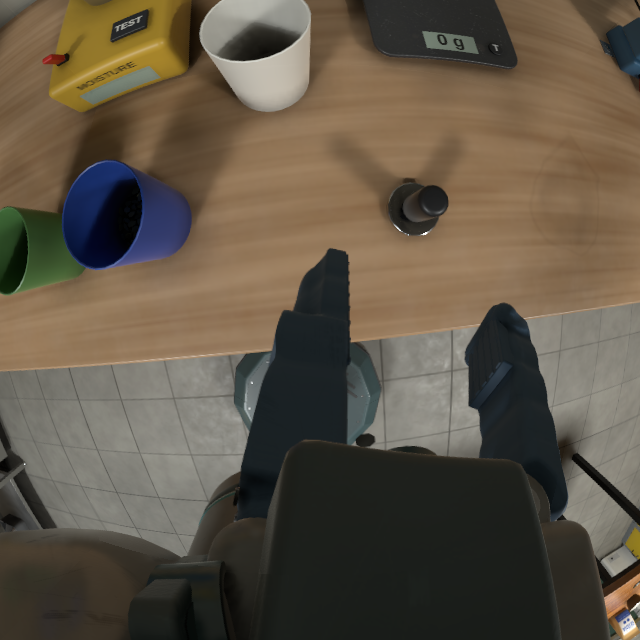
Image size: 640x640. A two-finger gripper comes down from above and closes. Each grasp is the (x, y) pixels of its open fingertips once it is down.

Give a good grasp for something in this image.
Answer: [[407, 181], [431, 232]]

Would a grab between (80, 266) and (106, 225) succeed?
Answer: Yes

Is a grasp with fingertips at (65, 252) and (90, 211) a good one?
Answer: No

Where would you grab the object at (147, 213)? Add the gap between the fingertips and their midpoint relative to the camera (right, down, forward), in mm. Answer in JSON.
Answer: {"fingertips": [[127, 275], [155, 167]], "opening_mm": 90, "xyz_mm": [-143, -78, 224]}

